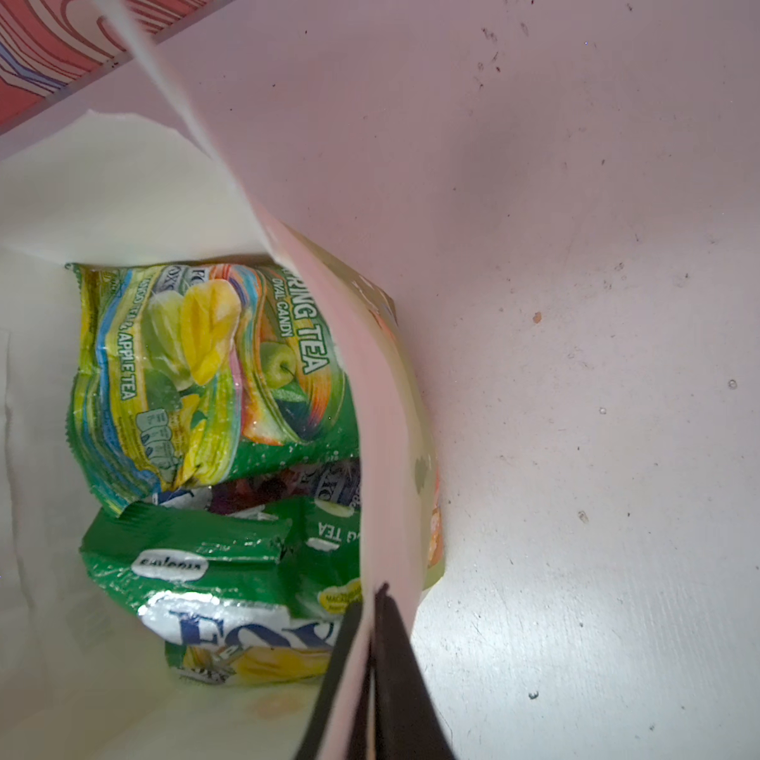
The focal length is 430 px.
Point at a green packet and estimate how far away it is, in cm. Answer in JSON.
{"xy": [209, 389], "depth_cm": 19.2}
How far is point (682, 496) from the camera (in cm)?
28.5
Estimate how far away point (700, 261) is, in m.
0.295
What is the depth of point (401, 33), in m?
0.384
